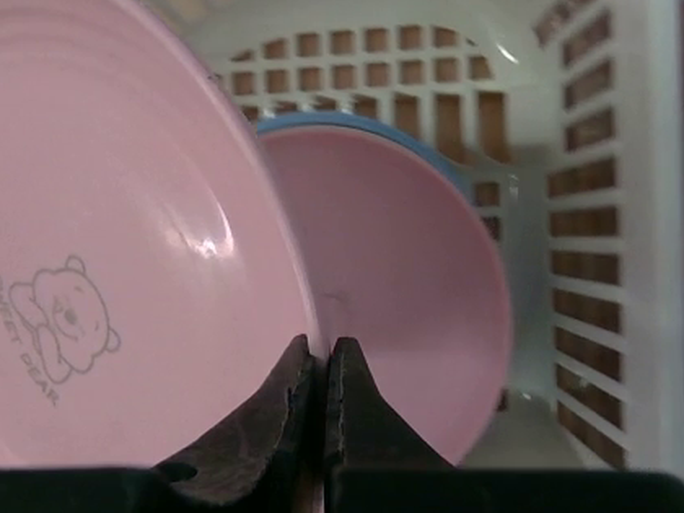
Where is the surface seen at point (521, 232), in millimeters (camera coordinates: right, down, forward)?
(113, -15, 402)

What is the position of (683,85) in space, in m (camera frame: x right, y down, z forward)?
(0.136, -0.068, 0.253)

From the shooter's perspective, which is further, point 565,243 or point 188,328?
point 565,243

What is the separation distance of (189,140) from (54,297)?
67mm

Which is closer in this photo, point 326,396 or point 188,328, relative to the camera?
point 326,396

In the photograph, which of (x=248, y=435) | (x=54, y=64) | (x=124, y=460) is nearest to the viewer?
(x=248, y=435)

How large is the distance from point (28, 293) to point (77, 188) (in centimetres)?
3.8

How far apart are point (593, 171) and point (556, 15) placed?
0.311 ft

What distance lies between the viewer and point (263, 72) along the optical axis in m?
0.421

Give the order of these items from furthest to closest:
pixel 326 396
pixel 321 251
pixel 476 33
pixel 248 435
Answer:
pixel 476 33 > pixel 321 251 > pixel 326 396 > pixel 248 435

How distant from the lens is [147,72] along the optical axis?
15.4cm

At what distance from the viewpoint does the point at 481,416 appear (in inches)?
12.47

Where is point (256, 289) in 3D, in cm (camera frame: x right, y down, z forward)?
(-2.1, 0.8, 16.1)

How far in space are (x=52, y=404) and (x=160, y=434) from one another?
0.039 meters

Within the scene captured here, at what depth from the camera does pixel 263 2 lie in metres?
0.405

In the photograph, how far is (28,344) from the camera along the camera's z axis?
19.2 cm

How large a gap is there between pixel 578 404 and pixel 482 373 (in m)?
0.063

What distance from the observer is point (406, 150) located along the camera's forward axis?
32.5cm

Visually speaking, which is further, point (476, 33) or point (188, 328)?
point (476, 33)

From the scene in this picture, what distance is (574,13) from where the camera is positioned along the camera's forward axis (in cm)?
32.2

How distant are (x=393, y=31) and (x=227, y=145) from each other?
11.51 inches

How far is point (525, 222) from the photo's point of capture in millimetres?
399

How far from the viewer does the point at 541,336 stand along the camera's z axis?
0.390 m
